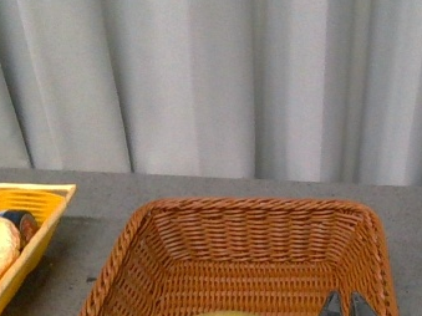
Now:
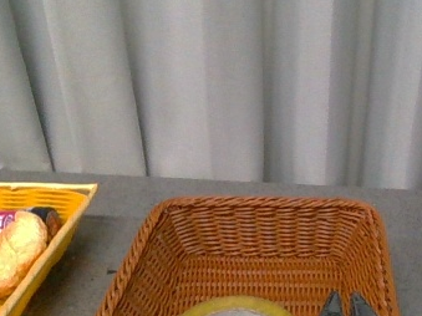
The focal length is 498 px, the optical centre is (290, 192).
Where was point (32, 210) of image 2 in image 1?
[5, 215]
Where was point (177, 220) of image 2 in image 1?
[161, 224]
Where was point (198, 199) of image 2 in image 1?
[184, 201]
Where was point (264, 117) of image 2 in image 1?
[255, 111]
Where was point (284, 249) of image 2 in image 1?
[276, 254]
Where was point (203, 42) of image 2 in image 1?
[188, 32]
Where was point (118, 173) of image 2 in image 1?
[101, 170]
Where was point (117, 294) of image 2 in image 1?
[94, 309]
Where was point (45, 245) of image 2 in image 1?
[17, 253]
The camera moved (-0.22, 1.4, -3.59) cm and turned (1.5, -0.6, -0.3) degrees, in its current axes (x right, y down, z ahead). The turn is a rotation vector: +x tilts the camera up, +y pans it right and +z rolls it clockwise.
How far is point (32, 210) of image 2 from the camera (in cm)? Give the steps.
Match in image 1: (5, 215)
Lens distortion: small
Without the rotation = (5, 215) rotated by (-1.5, 0.6, 0.3) degrees = (11, 226)
Disparity in x = 11 - 32 = -21 px
Pixels from centre = 11 - 290 = -279 px
Depth = (focal length * move right - pixels from centre * move ahead) / disparity = (498 * (-0.22) - (-279) * (-3.59)) / (-21) = (-109.56 - 1001.61) / (-21) = -1111.17 / (-21) = 52.9 cm
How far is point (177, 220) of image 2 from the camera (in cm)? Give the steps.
Match in image 1: (161, 224)
Lens distortion: small
Without the rotation = (161, 224) rotated by (-1.5, 0.6, 0.3) degrees = (166, 236)
Disparity in y = 236 - 220 = 16 px
Pixels from centre = 236 - 192 = 44 px
Depth = (focal length * move down - pixels from centre * move ahead) / disparity = (498 * 1.4 - 44 * (-3.59)) / 16 = (697.2 - (-157.96)) / 16 = 855.16 / 16 = 53.4 cm
